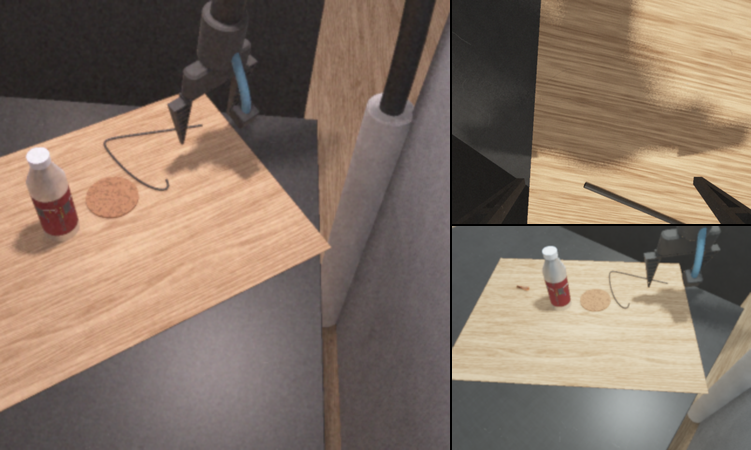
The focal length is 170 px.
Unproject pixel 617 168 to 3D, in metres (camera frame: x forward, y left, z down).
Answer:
(0.139, -0.013, 0.045)

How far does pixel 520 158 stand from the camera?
140 millimetres

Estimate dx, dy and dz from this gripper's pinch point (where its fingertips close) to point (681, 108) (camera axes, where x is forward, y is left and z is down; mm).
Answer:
(9, -50, -46)

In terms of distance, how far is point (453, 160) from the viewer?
382 mm

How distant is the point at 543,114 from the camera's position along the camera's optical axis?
0.121 m

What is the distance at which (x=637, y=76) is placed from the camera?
10.9cm

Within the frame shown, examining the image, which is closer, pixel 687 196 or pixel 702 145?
pixel 702 145

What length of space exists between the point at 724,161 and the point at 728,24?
99 mm

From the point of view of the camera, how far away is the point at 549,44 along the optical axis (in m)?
0.102

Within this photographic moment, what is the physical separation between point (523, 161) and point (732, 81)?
0.530ft

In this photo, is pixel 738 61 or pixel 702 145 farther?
pixel 702 145

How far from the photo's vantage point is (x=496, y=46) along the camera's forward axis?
105 mm

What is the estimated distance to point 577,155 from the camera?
5.29 inches

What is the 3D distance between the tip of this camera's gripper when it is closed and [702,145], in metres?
0.076

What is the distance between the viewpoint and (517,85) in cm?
11.5

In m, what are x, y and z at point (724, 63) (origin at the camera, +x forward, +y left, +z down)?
(0.104, -0.075, -0.030)

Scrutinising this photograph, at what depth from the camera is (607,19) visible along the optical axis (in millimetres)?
96

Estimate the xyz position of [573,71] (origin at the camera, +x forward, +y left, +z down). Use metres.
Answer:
(0.108, 0.018, -0.026)

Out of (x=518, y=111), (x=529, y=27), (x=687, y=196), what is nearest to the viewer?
(x=529, y=27)

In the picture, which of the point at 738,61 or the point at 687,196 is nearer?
the point at 738,61

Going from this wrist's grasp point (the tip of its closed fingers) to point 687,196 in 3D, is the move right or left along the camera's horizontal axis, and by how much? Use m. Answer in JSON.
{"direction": "right", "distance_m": 0.070}

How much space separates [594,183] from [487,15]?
0.453 feet

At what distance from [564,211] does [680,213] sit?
0.108 meters

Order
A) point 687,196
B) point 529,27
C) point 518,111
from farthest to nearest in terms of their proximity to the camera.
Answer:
point 687,196 > point 518,111 > point 529,27

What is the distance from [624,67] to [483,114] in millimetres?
105

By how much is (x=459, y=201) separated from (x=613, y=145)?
393mm
